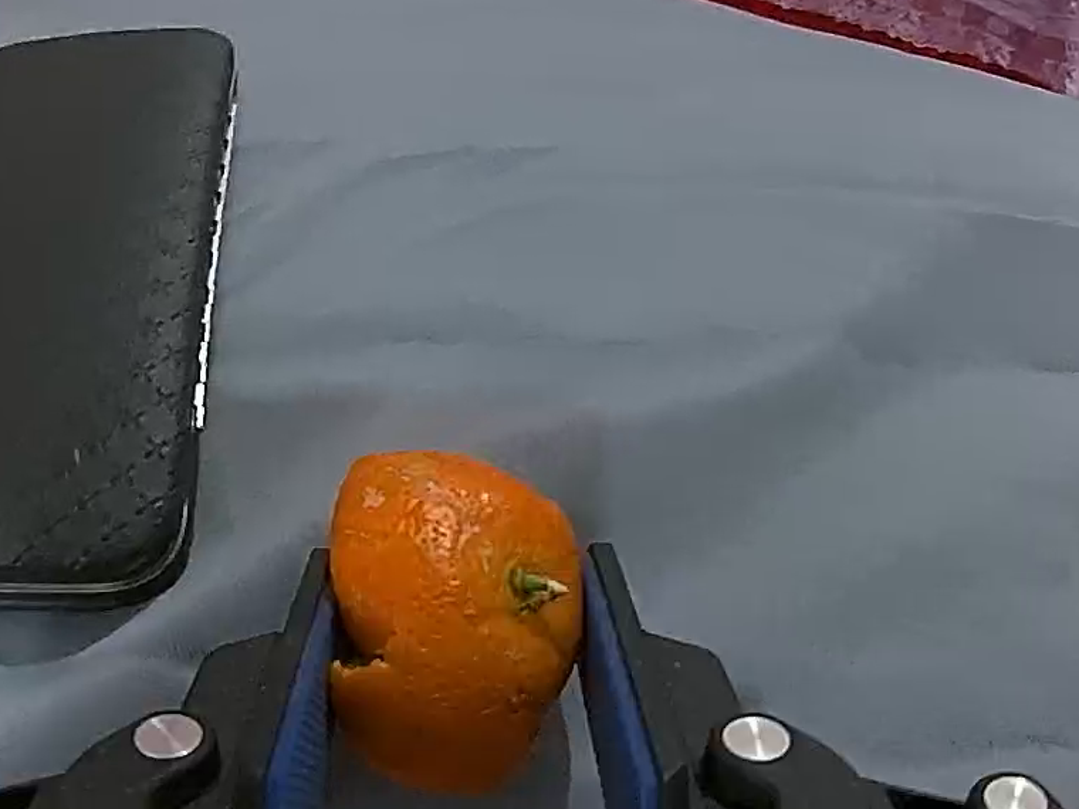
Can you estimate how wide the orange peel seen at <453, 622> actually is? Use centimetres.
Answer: Roughly 2.9 centimetres
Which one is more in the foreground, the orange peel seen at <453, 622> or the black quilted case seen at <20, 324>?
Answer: The orange peel
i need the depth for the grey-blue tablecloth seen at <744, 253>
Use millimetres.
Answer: Roughly 189 millimetres
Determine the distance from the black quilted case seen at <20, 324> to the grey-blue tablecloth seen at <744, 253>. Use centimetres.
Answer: Roughly 15.2 centimetres
